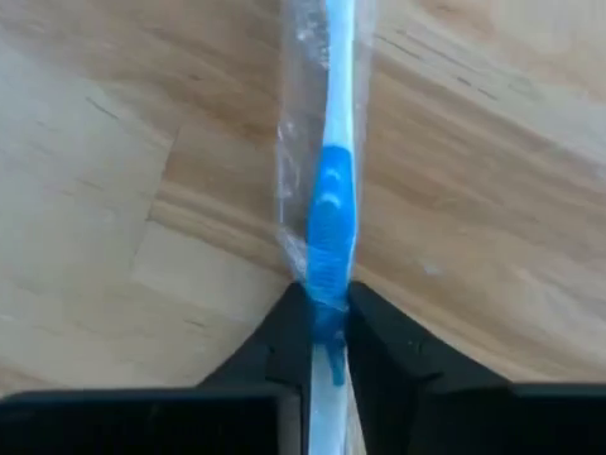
Measured from the camera, point <138, 363> is nine centimetres away.
Relative to the camera, point <8, 183> sits at a depth of eight centimetres.
Looking through the camera, point <153, 76> is about eight centimetres away.
